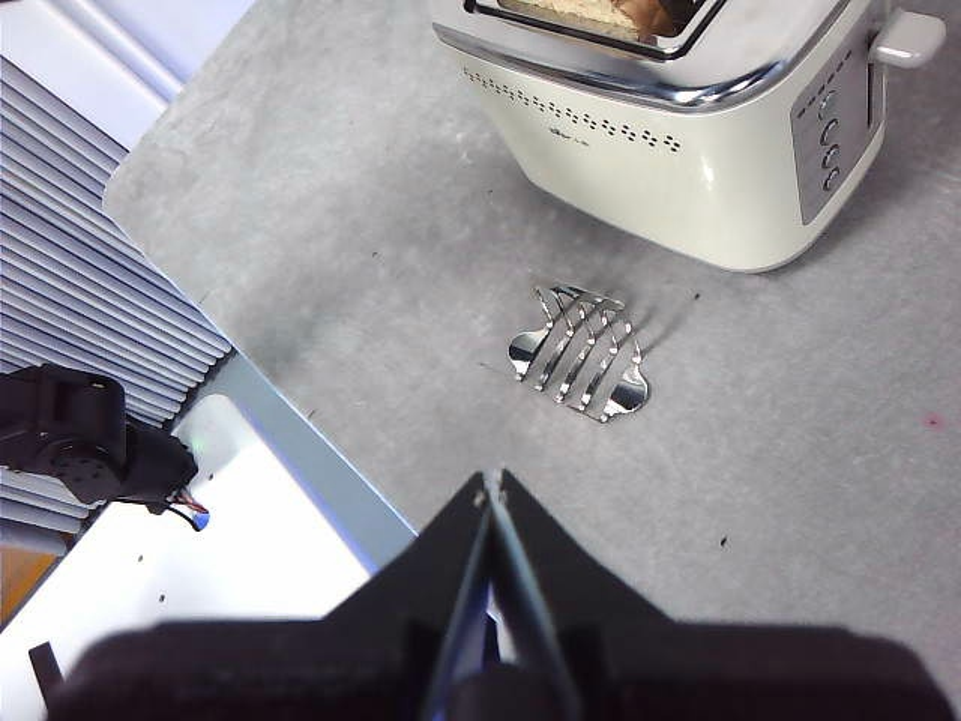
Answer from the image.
Depth of the rack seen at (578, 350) from the viewer, in m?
0.493
Does reaching the rack mean moving the hand left or right?
right
